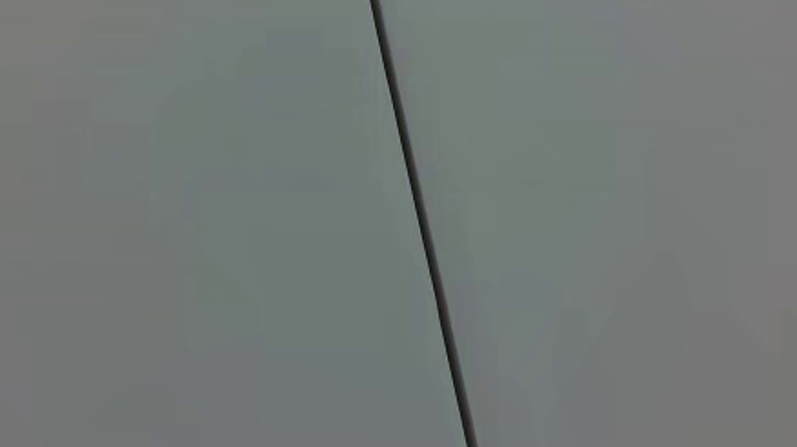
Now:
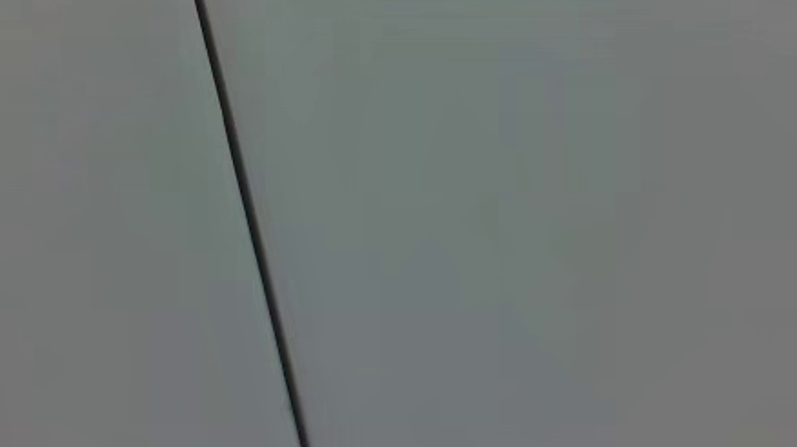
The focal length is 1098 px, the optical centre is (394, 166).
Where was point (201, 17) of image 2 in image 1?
[423, 209]
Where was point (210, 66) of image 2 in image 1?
[430, 256]
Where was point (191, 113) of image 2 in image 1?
[413, 303]
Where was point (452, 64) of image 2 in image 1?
[671, 260]
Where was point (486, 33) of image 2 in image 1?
[706, 229]
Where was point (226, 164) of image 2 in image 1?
[445, 355]
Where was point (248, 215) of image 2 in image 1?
[465, 407]
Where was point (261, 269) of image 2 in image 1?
out of view
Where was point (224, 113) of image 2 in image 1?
[444, 304]
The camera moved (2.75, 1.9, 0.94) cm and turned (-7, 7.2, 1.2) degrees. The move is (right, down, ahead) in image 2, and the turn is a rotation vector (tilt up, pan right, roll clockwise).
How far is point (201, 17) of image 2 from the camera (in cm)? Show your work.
In image 1: (423, 209)
Lens distortion: small
Without the rotation = (423, 209) rotated by (7, -7.2, -1.2) degrees = (284, 75)
Disparity in x = 284 − 201 = 83 px
Pixels from centre = 284 − 394 = -110 px
Depth = (focal length × move right − pixels from centre × move ahead) / disparity = (1098 × 2.75 − (-110) × 0.94) / 83 = (3019.5 − (-103.4)) / 83 = 3122.9 / 83 = 37.6 cm
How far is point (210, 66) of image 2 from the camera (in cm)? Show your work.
In image 1: (430, 256)
Lens distortion: small
Without the rotation = (430, 256) rotated by (7, -7.2, -1.2) degrees = (292, 122)
Disparity in x = 292 − 210 = 82 px
Pixels from centre = 292 − 394 = -102 px
Depth = (focal length × move right − pixels from centre × move ahead) / disparity = (1098 × 2.75 − (-102) × 0.94) / 82 = (3019.5 − (-95.88)) / 82 = 3115.38 / 82 = 38.0 cm
